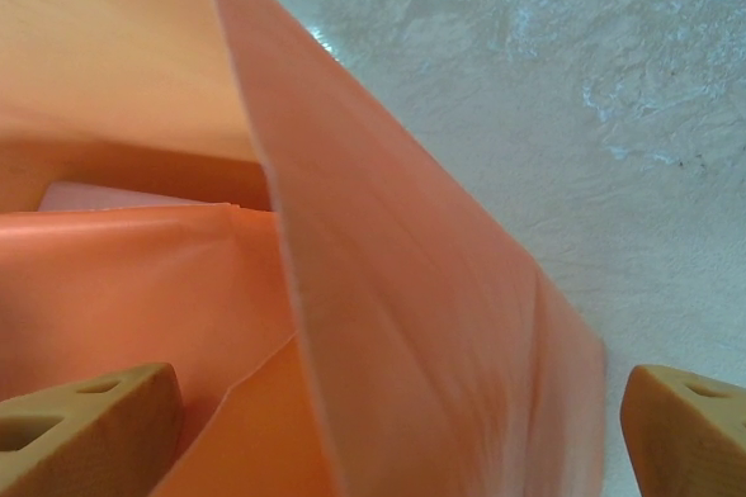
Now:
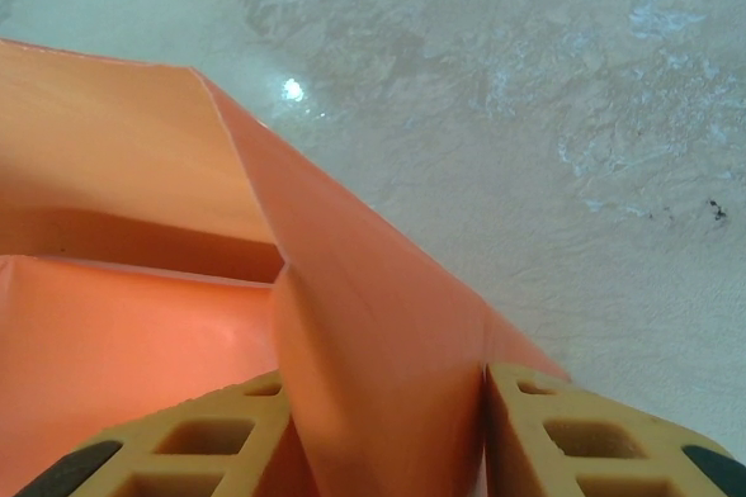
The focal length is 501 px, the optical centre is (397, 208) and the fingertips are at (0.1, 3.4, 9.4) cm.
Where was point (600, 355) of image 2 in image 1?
[619, 310]
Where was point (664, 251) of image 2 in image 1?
[693, 201]
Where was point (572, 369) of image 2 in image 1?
[591, 324]
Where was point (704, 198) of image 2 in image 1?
[742, 144]
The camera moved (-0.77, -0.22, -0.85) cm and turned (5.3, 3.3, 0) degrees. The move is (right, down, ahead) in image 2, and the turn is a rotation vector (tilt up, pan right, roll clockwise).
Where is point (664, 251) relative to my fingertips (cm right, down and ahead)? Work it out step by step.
Match in image 1: (693, 201)
Lens distortion: small
With the camera's turn undone = (693, 201) rotated by (-5.3, -3.3, 0) degrees = (656, 247)
Disparity in x = 656 - 664 = -8 px, too small to triangulate
Depth by eye ~ 21.0 cm
Right of the camera = (x - centre x) * depth / focal length = (664 - 397) * 21.0 / 501 = 11.2 cm
Down from the camera = (y - centre y) * depth / focal length = (251 - 208) * 21.0 / 501 = 1.8 cm
From the fingertips = (right, down, depth) - fingertips = (11.2, 1.8, 21.0) - (0.1, 3.4, 9.4) = (11.1, -1.6, 11.6) cm
Would the fingertips close on that exact spot? no
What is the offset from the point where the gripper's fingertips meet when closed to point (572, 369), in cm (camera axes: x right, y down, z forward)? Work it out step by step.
Match in image 1: (591, 324)
Lens distortion: small
With the camera's turn undone = (591, 324) rotated by (-5.3, -3.3, 0) degrees = (563, 371)
Disparity in x = 563 - 572 = -9 px, too small to triangulate
Depth by eye ~ 21.2 cm
Right of the camera = (x - centre x) * depth / focal length = (572 - 397) * 21.2 / 501 = 7.4 cm
Down from the camera = (y - centre y) * depth / focal length = (369 - 208) * 21.2 / 501 = 6.8 cm
From the fingertips = (right, down, depth) - fingertips = (7.4, 6.8, 21.2) - (0.1, 3.4, 9.4) = (7.3, 3.4, 11.8) cm
Would the fingertips close on that exact spot? no
